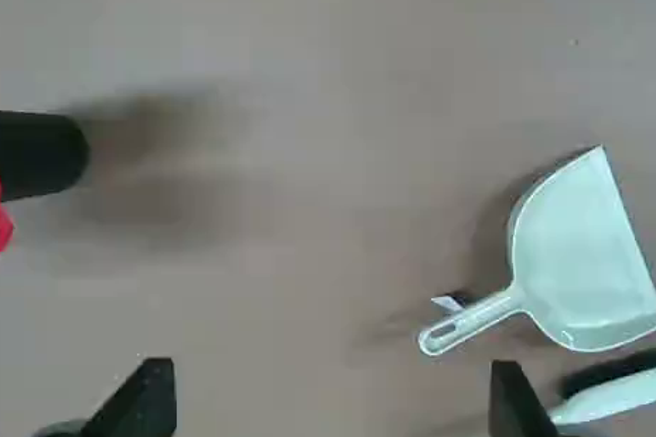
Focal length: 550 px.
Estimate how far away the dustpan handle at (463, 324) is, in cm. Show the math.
True size ≈ 13.2 cm
Opposite edges: (420, 348), (519, 294)
Size in pixels = sqrt((519 - 420)^2 + (348 - 294)^2) = 113 px
Distance from the camera = focal length * true size / size in pixels = 550 * 13.2 / 113 = 64.2 cm
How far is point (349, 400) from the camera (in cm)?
69.1
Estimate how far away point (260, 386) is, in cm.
69.0
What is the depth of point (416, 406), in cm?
69.2
